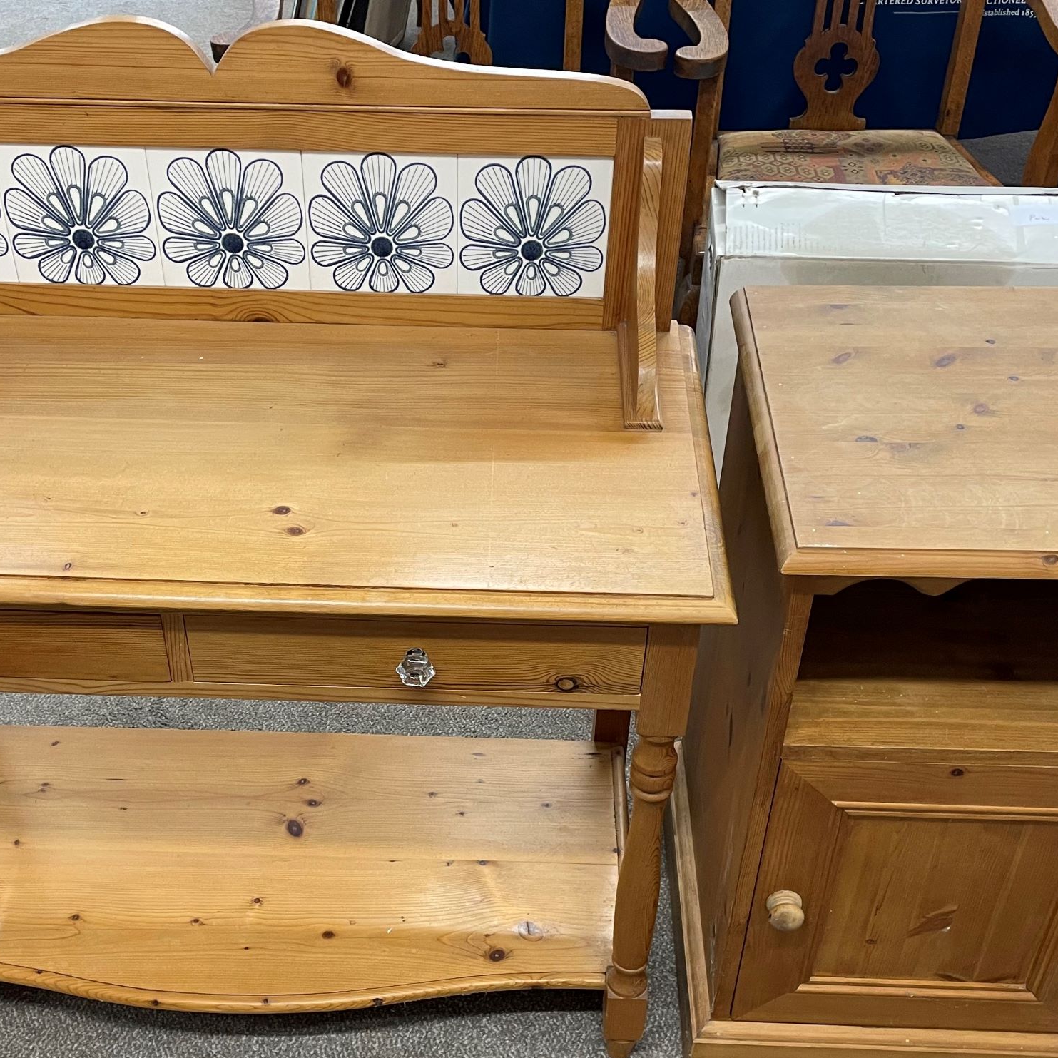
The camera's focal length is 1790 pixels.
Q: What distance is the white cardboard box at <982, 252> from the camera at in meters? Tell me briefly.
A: 2.11 m.
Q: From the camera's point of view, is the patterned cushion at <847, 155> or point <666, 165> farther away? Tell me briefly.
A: The patterned cushion at <847, 155> is the more distant one.
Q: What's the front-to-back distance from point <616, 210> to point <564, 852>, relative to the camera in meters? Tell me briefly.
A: 0.28 m behind.
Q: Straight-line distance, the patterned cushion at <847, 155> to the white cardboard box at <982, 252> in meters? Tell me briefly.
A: Estimated: 0.52 m.
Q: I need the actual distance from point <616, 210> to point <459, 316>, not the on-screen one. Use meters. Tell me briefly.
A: Looks like 0.19 m.
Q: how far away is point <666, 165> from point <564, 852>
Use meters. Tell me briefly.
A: approx 0.74 m
